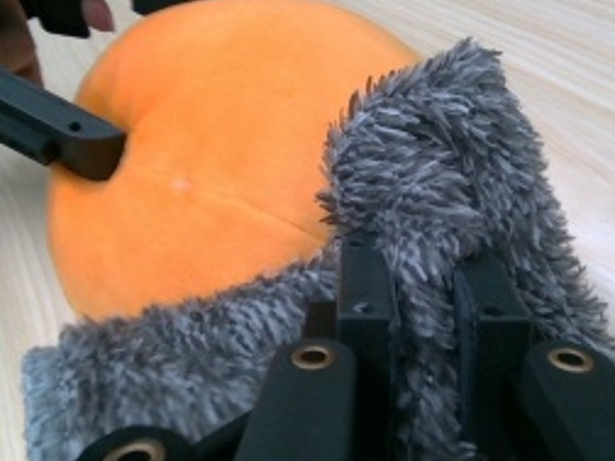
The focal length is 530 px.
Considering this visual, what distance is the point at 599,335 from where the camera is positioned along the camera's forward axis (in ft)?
0.298

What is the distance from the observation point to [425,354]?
0.080 m

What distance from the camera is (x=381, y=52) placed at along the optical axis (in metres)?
0.138

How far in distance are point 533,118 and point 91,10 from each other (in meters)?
0.194

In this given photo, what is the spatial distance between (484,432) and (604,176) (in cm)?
15.0

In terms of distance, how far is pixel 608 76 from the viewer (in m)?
0.221

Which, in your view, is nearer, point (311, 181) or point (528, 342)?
point (528, 342)

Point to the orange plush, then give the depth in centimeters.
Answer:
(208, 150), 14.5 centimeters

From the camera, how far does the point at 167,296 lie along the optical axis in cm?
14.7

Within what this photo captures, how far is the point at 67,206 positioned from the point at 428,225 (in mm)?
119

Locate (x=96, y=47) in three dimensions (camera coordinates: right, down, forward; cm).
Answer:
(-14.9, -13.1, 39.4)

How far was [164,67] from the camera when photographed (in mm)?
157

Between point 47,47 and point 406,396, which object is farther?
point 47,47

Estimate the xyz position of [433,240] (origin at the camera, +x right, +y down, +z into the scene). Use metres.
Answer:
(0.021, 0.002, 0.086)

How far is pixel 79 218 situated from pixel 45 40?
339mm

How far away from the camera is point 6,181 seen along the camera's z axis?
30.9 centimetres

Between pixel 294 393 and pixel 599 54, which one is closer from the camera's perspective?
pixel 294 393

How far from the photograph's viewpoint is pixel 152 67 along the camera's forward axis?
159 millimetres
